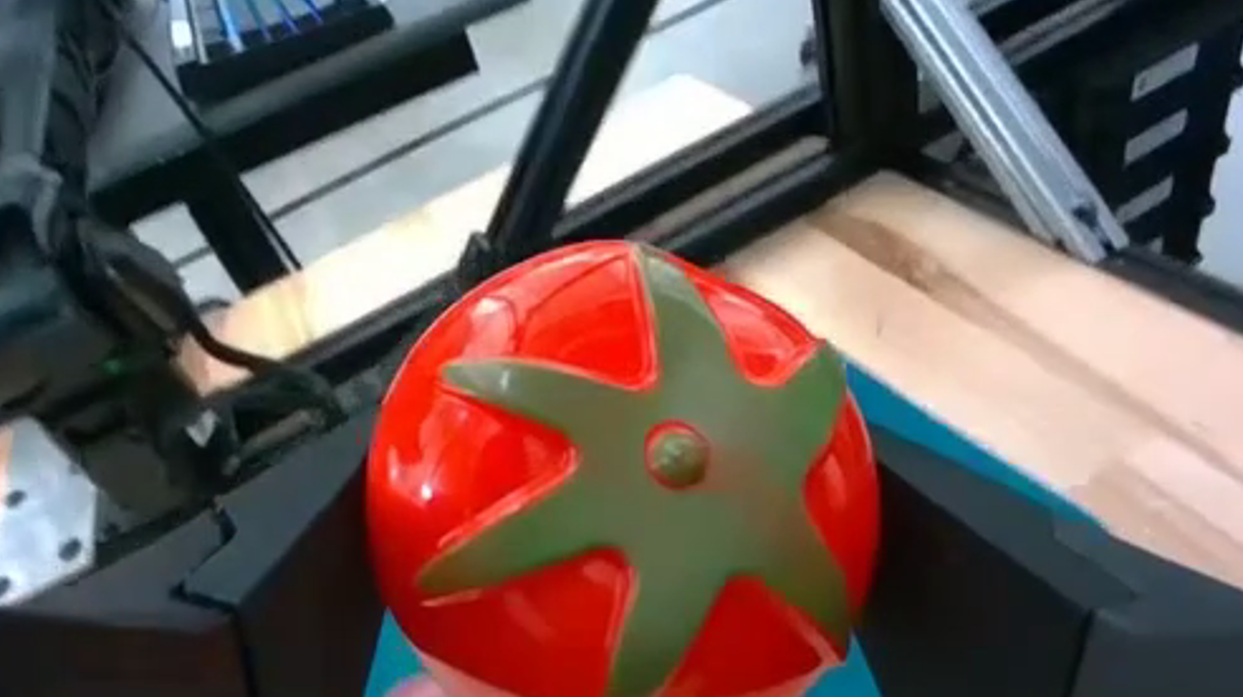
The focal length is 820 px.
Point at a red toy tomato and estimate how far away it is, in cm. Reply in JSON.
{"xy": [627, 481], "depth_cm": 7.5}
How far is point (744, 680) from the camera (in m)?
0.08
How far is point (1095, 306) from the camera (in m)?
0.35
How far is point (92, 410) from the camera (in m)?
0.29
